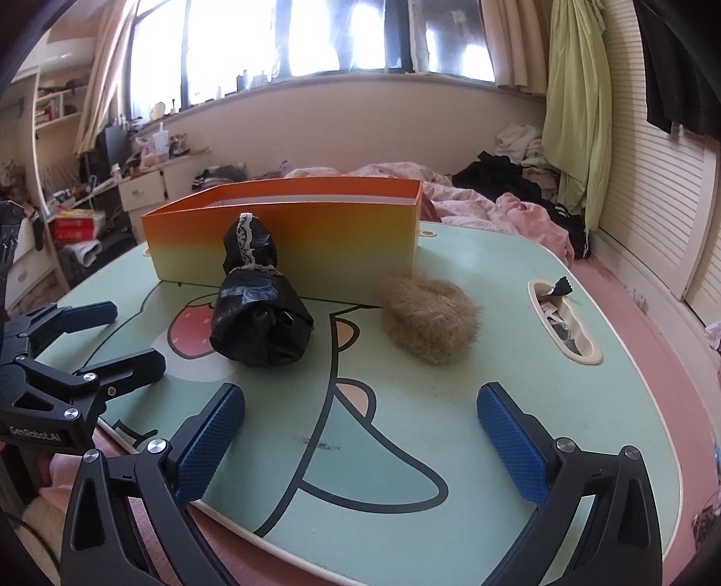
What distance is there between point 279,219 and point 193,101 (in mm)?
1771

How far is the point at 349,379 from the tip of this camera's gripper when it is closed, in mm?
12

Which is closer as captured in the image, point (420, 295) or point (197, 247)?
point (420, 295)

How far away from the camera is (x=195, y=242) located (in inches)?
7.50

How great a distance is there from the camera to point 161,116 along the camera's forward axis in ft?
3.654

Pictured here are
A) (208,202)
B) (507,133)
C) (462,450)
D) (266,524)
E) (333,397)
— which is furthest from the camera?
(507,133)

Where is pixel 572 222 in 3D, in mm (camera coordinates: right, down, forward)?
(789, -309, 771)

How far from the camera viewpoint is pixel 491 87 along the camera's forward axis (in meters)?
0.892

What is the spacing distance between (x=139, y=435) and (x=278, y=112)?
147.3 cm

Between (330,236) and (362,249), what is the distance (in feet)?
0.069

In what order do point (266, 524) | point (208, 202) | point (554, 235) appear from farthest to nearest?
point (554, 235) > point (208, 202) > point (266, 524)

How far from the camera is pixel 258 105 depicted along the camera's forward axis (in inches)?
42.70

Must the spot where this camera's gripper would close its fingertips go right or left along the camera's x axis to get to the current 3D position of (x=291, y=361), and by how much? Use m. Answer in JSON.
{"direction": "left", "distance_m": 0.034}

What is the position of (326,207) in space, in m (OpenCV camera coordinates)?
(-0.019, -0.057, 0.154)

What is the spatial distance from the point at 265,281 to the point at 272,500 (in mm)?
99

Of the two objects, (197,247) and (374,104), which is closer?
(197,247)

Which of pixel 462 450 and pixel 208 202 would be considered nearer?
pixel 462 450

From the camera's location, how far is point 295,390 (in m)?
0.134

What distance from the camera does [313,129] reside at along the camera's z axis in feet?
3.785

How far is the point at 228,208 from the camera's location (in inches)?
6.55

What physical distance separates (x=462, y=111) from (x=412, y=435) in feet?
4.567

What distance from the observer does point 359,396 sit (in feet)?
0.427

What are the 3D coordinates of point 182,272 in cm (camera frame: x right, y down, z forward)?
(-15.7, -3.0, 21.2)

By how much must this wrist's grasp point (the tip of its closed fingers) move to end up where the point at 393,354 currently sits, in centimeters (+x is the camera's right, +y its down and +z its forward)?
(1.8, -1.0, 2.5)

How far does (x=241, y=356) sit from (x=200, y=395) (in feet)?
0.109

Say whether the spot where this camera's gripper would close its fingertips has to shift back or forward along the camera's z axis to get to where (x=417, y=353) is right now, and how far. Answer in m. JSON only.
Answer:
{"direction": "forward", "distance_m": 0.021}

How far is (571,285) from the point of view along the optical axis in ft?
0.687
